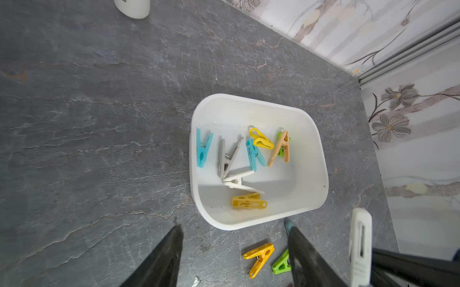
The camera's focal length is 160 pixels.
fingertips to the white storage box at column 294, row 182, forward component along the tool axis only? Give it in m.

0.195 meters

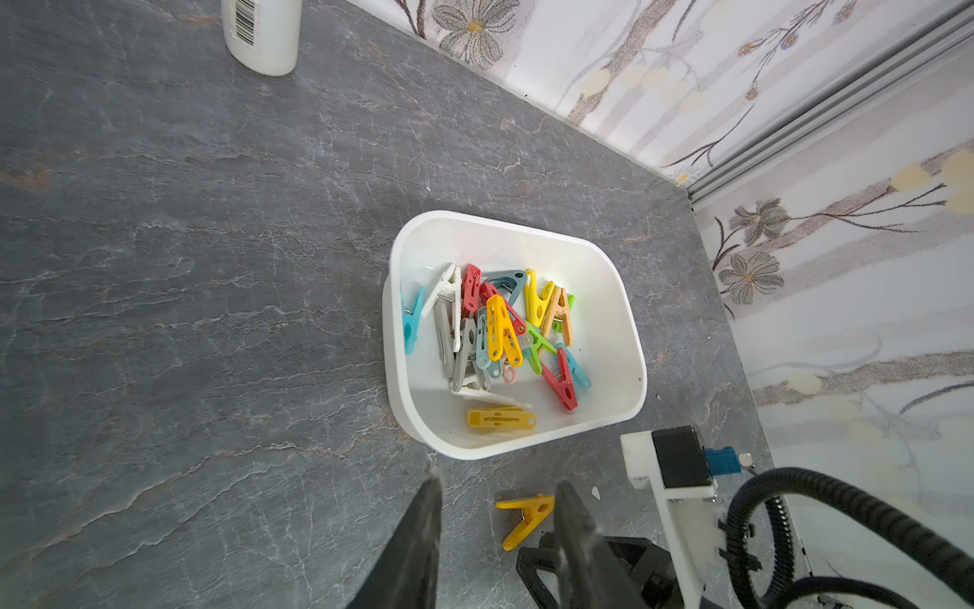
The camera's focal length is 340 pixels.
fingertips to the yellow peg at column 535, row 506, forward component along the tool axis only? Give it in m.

0.113 meters

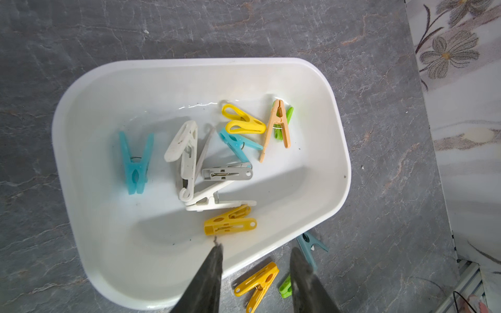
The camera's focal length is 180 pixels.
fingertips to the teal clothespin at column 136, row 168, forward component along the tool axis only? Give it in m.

0.075 meters

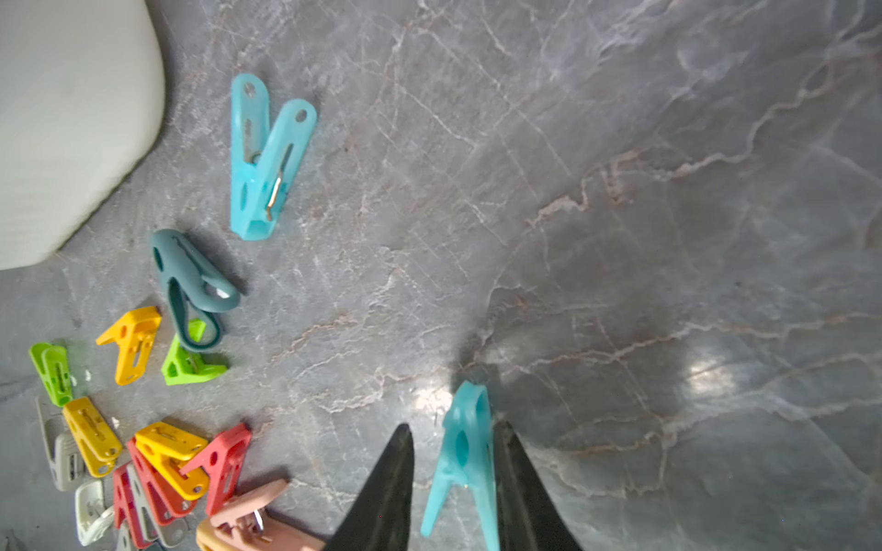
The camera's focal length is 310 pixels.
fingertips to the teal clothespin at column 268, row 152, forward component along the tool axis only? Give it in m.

0.051 meters

